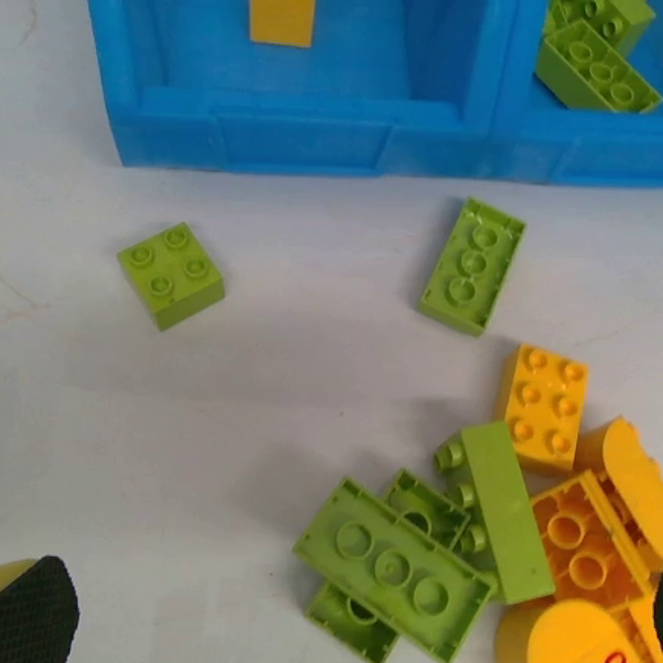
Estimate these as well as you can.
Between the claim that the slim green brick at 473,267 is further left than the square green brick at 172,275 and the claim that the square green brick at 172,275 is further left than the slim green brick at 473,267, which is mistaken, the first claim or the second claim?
the first claim
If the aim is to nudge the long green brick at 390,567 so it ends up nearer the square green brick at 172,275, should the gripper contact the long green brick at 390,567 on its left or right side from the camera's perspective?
right
